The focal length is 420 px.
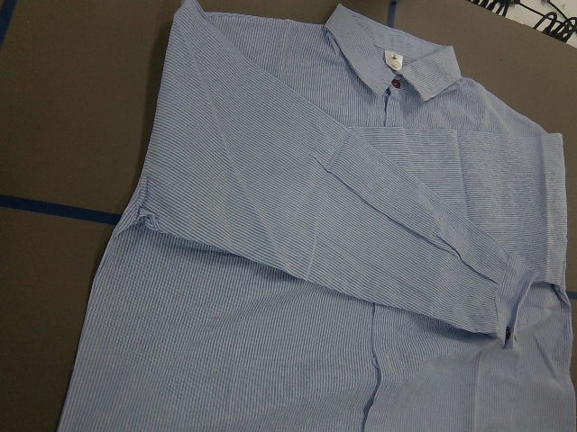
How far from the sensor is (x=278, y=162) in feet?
1.415

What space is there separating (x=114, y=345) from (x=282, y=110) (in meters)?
0.279

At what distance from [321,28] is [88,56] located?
0.846 feet

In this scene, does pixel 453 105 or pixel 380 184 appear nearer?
pixel 380 184

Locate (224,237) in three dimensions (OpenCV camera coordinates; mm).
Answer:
(-58, 17, 382)

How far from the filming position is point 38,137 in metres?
0.360

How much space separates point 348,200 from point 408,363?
0.179 metres

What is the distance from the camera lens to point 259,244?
395mm

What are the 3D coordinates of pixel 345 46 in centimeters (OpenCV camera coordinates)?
(6.7, -20.2, 49.2)

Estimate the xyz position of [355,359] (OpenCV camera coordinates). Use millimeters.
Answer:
(65, 138, 410)

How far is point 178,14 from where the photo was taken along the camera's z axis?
421 mm

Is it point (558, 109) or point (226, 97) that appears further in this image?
point (558, 109)

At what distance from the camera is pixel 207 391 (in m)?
0.359

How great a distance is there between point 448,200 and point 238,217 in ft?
0.864

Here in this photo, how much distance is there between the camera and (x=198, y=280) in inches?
14.95

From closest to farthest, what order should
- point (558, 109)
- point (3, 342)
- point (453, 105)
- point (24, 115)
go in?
point (3, 342) < point (24, 115) < point (453, 105) < point (558, 109)

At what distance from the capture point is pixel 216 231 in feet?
1.245

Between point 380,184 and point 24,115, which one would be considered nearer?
point 24,115

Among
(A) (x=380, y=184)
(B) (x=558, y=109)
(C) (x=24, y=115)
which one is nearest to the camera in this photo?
(C) (x=24, y=115)

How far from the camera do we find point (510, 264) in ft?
1.656

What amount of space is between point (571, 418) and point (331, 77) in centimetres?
49.2

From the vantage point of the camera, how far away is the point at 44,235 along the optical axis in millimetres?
345

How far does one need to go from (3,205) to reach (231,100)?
22.5 cm
